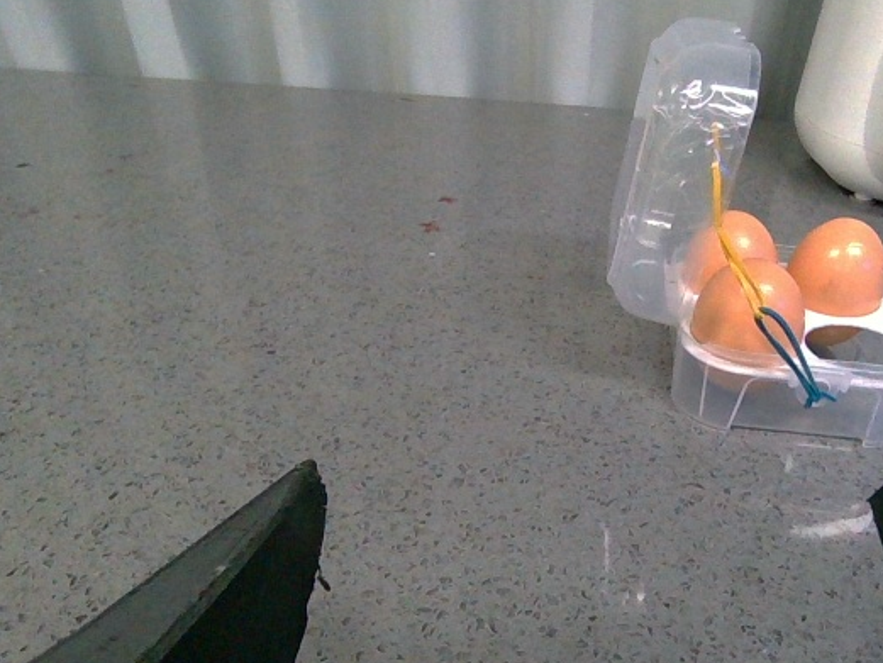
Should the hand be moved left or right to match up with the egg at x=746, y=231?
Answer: The egg at x=746, y=231 lies to the gripper's right.
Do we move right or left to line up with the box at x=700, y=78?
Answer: Horizontally, the box is offset from the gripper to the right.
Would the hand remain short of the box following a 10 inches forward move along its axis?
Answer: Nope.
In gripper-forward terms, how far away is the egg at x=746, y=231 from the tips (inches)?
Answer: The gripper's remaining advance to be level with the egg at x=746, y=231 is 7.7 inches.
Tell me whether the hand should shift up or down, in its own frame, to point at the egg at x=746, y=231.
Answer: For pointing at the egg at x=746, y=231, the required vertical shift in the gripper's own frame is down.
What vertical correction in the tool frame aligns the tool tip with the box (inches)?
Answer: To line the gripper up with the box in its own frame, it must move 1.3 inches up.
